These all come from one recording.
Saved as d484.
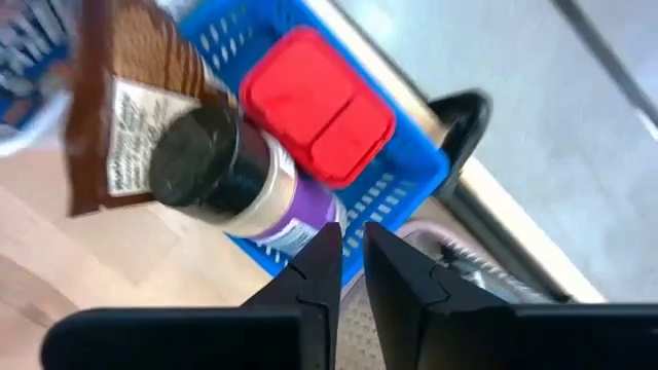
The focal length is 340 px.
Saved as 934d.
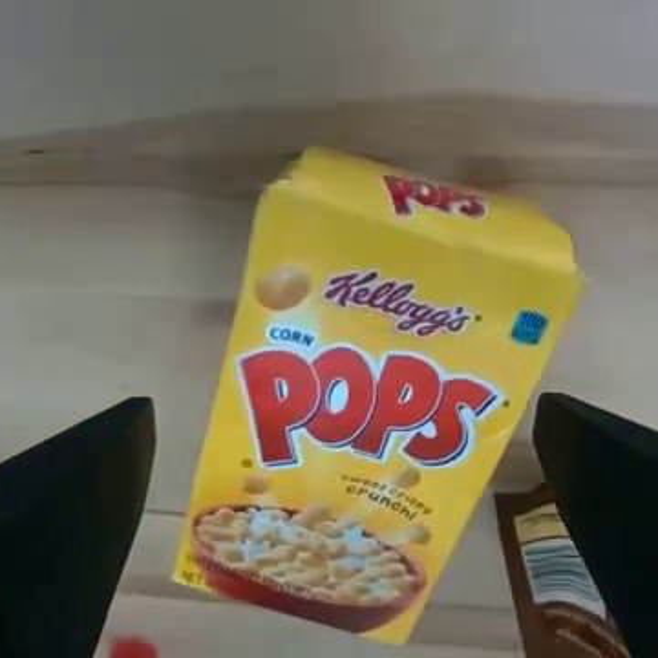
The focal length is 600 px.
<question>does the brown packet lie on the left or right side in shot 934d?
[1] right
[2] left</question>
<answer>[1] right</answer>
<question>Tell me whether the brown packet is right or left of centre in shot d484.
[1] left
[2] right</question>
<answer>[1] left</answer>
